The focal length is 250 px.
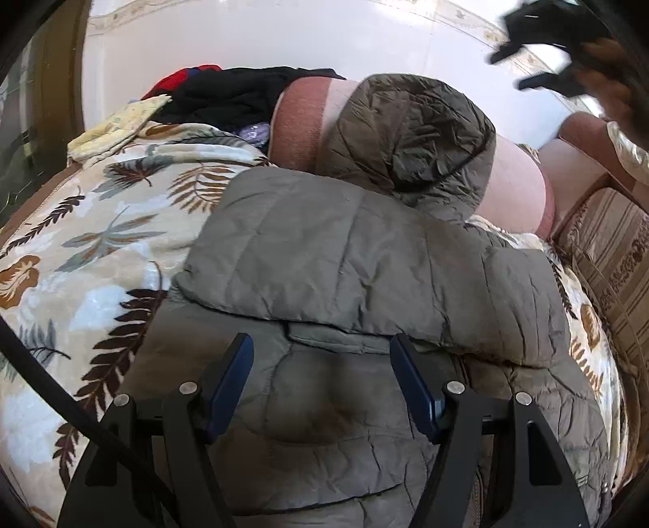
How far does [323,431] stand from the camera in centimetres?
12.9

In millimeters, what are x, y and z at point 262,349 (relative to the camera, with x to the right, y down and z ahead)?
(-40, 51, 158)

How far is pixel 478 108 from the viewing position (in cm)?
28.4

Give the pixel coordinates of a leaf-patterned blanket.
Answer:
[101, 227]

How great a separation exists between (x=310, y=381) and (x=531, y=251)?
40.0 cm

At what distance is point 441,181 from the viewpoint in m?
0.36

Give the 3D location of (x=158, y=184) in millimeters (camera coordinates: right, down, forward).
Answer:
(-269, -144, 324)

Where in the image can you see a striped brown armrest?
(616, 252)

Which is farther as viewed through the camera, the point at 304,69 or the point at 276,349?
the point at 304,69

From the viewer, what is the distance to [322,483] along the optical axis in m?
0.11

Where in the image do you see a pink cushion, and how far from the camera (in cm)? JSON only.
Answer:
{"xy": [515, 182], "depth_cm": 44.9}

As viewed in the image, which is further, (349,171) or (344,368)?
(349,171)

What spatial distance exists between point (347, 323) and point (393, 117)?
1.138ft

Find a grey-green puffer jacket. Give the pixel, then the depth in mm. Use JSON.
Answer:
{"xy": [345, 252], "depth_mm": 183}

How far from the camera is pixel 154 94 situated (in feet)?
1.48

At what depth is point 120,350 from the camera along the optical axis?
0.473ft

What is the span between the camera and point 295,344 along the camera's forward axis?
166 millimetres

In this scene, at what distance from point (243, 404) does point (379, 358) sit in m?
0.10

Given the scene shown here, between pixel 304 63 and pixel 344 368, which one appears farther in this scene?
pixel 304 63

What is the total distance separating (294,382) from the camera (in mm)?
148
